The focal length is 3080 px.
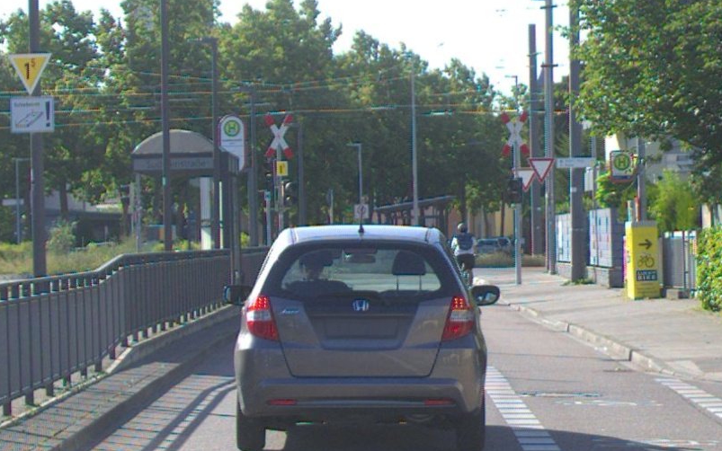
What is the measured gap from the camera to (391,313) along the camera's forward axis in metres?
19.5

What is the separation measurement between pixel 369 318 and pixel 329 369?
0.41m

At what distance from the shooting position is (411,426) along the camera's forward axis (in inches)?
797

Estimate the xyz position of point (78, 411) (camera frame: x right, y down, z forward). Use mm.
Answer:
(-2128, 1394, 23252)

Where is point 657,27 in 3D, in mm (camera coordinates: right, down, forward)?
(4726, -3143, 49073)

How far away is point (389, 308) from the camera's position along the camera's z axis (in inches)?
770

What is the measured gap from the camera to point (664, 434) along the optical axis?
2242 centimetres

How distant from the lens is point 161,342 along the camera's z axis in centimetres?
3279

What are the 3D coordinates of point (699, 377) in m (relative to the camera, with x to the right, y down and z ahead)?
(3.33, 1.49, 30.26)

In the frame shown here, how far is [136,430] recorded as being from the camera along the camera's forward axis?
74.3 ft

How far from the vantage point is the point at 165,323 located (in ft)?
111

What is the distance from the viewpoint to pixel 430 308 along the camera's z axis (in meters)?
19.5

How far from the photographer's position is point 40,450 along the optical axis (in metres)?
19.4
